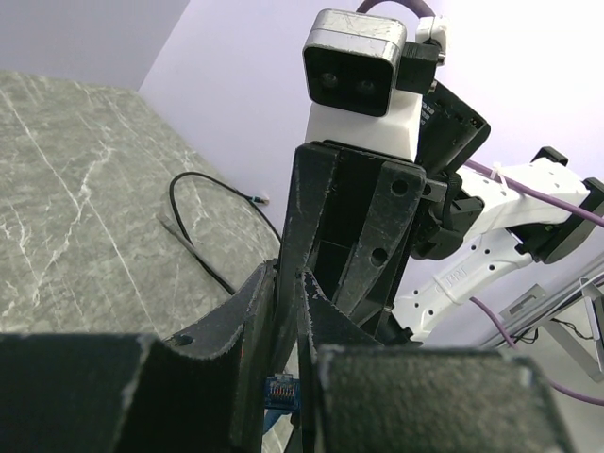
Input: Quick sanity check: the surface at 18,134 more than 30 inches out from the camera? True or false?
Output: False.
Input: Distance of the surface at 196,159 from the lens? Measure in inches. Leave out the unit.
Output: 33.0
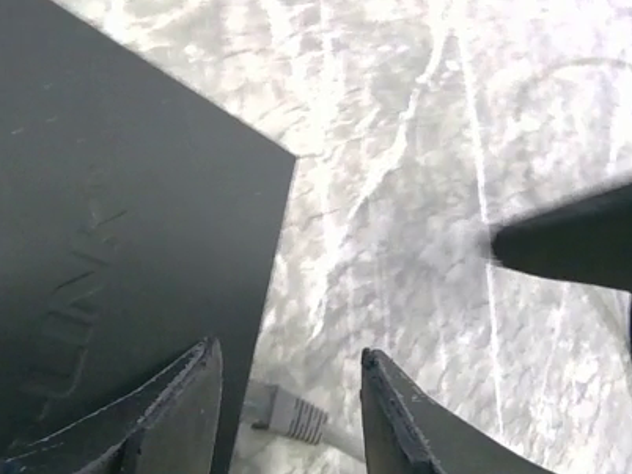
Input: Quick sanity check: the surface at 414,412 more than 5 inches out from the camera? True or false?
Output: False.
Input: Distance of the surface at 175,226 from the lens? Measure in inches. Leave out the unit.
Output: 6.1
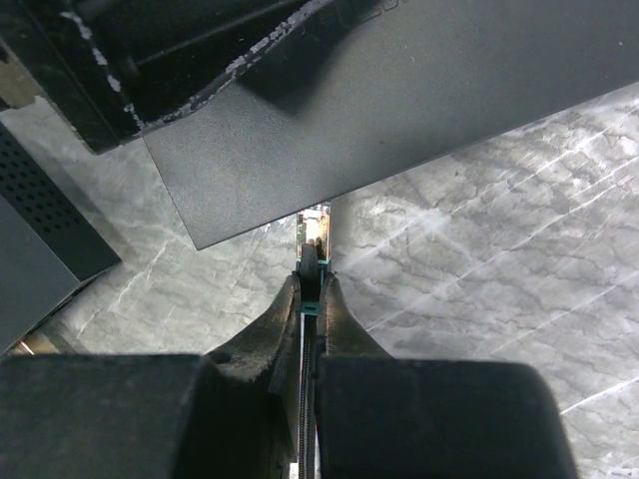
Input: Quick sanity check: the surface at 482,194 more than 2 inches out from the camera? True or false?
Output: True.
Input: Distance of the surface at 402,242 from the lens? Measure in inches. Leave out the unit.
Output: 6.0
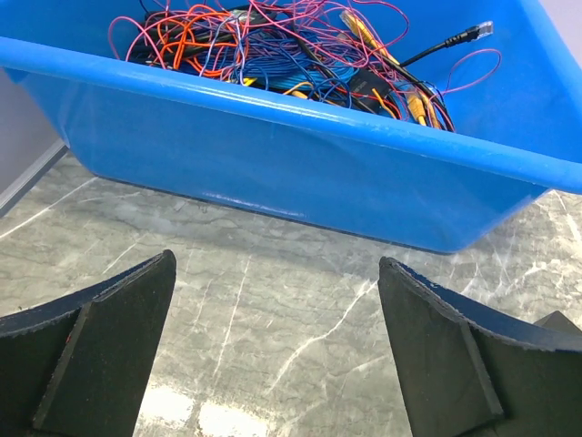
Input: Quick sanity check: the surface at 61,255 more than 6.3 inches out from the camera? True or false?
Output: True.
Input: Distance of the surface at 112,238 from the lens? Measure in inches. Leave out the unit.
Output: 10.4
